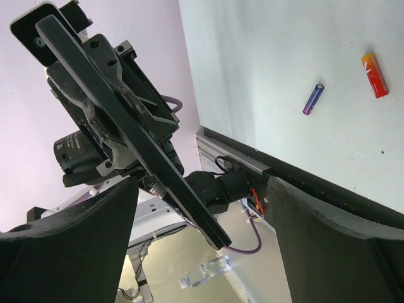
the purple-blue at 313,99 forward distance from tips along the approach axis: 16.4 cm
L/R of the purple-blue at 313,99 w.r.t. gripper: right
